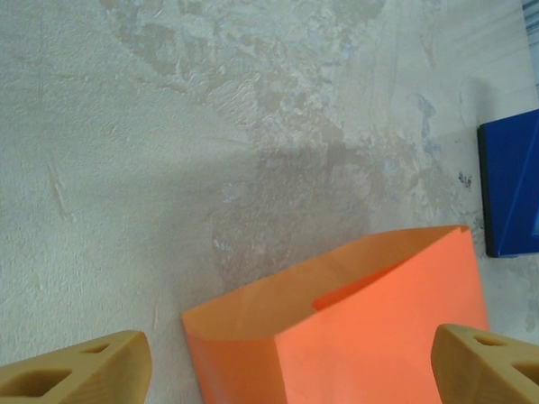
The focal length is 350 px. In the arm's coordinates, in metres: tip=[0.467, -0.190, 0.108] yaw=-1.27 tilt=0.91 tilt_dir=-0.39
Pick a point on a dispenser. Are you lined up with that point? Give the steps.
Dispenser: at (522, 179)
Spot straight below the gripper: (166, 317)
Offset right in the image: about 0.348 m
Offset up in the image: about 0.121 m
Image right, in the arm's axes = (cos(yaw), sin(yaw)) = (cos(-1.27), sin(-1.27)) = (0.296, -0.955)
Image up, in the arm's axes = (-sin(yaw), cos(yaw)) = (0.955, 0.296)
Move = offset right * image right + offset up * image up = 0.348 * (0.296, -0.955) + 0.121 * (0.955, 0.296) = (0.219, -0.297) m
New position = tip + move = (0.467, -0.190) + (0.219, -0.297) = (0.686, -0.487) m
Distance to move = sqrt(0.219^2 + (-0.297)^2) = 0.369 m
Lined up (within 0.02 m)? 0.369 >= 0.02, so no
